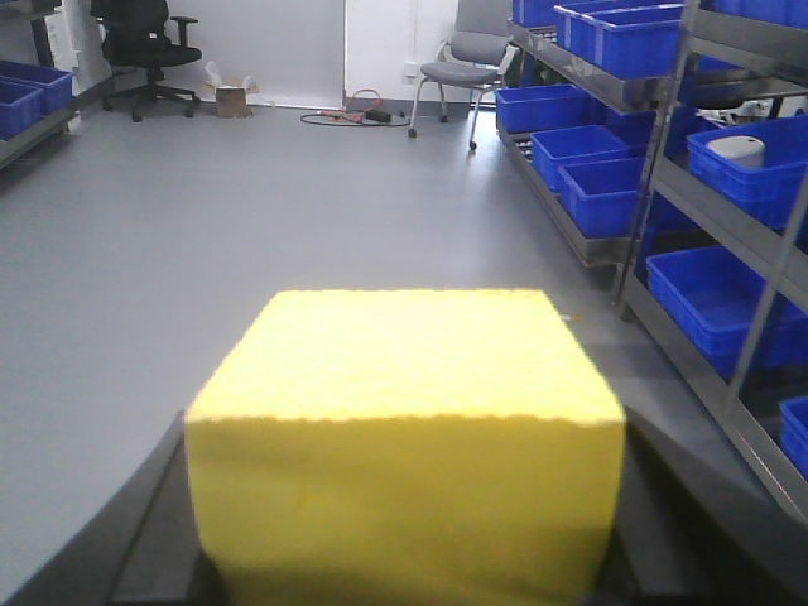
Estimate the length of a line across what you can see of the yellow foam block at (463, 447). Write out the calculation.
True span ~ 5.3 cm
Edge pixels: (186, 447), (623, 447)
Span in the image = 623 - 186 = 437 px
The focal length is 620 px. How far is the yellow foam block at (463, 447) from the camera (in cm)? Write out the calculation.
Distance from the camera = focal length * true span / span in the image = 620 * 5.3 / 437 = 7.5 cm
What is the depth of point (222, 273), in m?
2.26
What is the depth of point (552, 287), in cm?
228.0
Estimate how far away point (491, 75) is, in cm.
369.0
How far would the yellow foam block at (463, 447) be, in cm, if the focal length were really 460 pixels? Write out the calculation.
Distance from the camera = focal length * true span / span in the image = 460 * 5.3 / 437 = 5.6 cm
